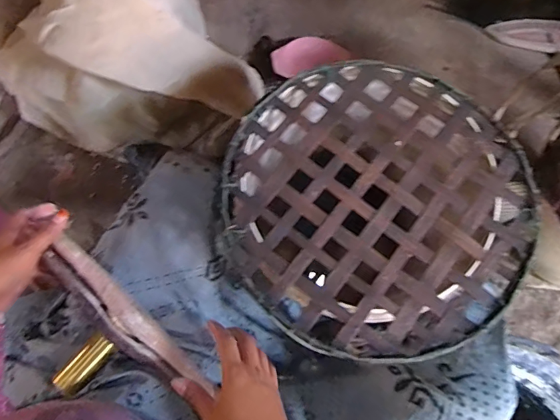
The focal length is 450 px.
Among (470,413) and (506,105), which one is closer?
(470,413)

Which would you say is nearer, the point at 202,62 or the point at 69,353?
the point at 69,353

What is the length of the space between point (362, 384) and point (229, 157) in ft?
1.06

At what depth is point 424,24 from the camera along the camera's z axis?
1.06m

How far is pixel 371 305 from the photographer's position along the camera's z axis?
18.86 inches

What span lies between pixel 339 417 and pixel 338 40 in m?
0.82

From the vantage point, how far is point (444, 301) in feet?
1.60

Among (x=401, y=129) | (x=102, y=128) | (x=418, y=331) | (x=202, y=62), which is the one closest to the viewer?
(x=418, y=331)

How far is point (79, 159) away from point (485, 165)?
0.74 m

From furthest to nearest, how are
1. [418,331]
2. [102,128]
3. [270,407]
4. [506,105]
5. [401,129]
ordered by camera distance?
[506,105] → [102,128] → [401,129] → [418,331] → [270,407]

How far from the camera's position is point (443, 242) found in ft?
1.66

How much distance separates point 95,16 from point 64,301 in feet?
1.24

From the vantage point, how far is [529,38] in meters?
1.02

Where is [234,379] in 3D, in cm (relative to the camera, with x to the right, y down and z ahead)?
(-4.5, 16.9, 44.3)

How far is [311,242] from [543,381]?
0.50 m

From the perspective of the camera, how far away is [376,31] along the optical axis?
1053 millimetres

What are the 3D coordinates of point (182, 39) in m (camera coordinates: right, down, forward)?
(-0.137, -0.239, 0.620)

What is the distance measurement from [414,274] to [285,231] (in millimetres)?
149

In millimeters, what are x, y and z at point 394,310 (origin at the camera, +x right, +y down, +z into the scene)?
(122, 108, 483)

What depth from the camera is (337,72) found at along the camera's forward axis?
552 millimetres

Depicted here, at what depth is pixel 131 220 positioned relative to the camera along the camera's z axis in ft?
1.94

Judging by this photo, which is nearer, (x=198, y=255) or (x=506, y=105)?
(x=198, y=255)

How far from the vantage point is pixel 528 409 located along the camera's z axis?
781 mm
